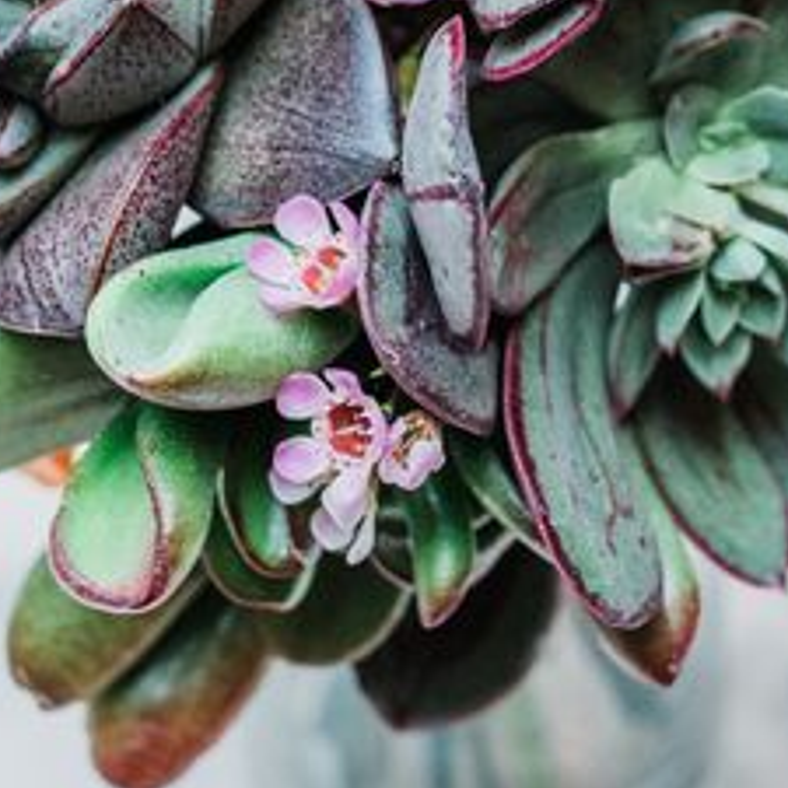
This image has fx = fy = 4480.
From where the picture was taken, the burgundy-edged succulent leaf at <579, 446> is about 69.5 cm away.
